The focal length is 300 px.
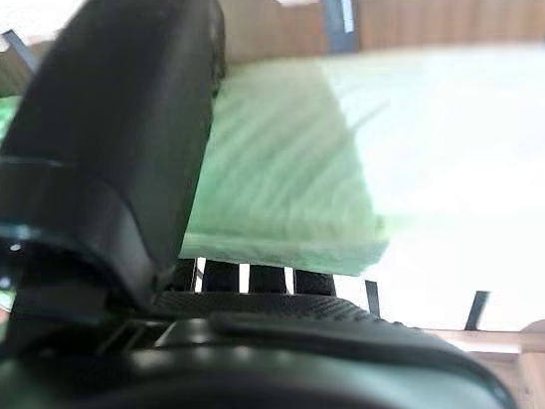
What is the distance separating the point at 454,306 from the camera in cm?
26.1

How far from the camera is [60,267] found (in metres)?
0.05

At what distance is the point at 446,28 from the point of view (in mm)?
116

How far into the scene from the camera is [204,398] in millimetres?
43

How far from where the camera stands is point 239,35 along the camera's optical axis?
123 mm

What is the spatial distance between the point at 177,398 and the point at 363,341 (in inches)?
1.32

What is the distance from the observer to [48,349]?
4.6 centimetres

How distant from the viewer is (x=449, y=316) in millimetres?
270

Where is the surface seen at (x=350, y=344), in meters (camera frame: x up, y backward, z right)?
(-0.025, -0.055, 0.014)

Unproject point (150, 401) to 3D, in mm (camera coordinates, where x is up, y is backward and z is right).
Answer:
(-29, -41, -18)

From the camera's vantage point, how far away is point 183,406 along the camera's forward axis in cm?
4.2

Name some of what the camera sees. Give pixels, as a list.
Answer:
- cabbage [344, 171]
